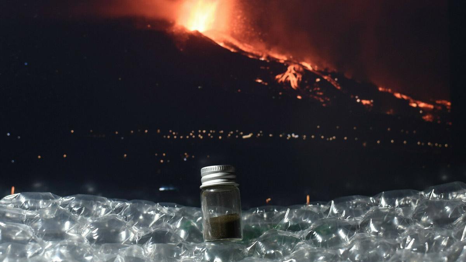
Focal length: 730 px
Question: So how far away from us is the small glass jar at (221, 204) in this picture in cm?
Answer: 50.4 cm

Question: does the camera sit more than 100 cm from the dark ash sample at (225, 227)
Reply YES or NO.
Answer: NO

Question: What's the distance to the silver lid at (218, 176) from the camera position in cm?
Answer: 49.9 cm

